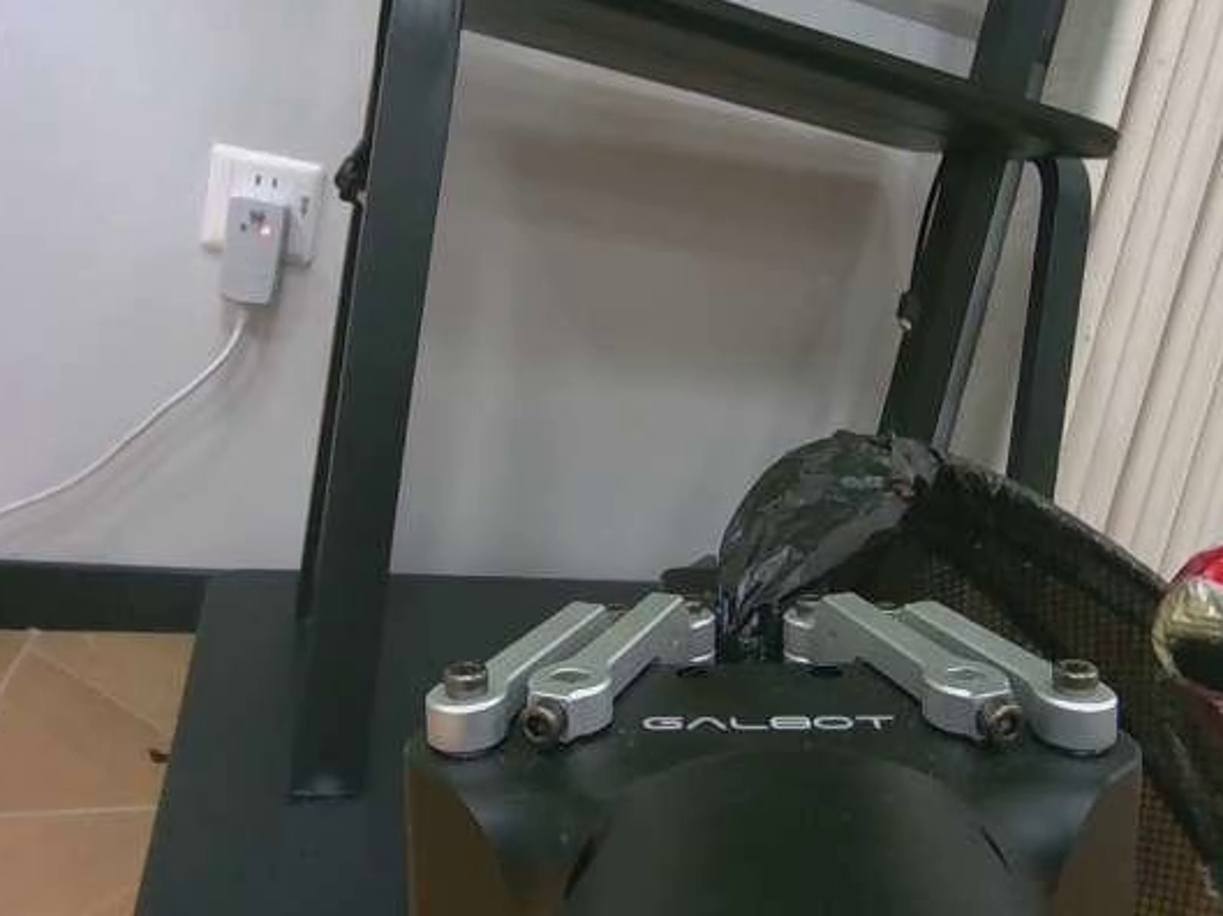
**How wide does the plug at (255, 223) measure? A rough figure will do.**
The width across the plug at (255, 223) works out to 5 centimetres.

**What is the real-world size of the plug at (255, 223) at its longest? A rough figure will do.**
In real life, the plug at (255, 223) is about 8 centimetres long.

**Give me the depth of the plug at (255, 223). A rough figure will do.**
From the viewpoint of this photo, the plug at (255, 223) is 73 centimetres away.

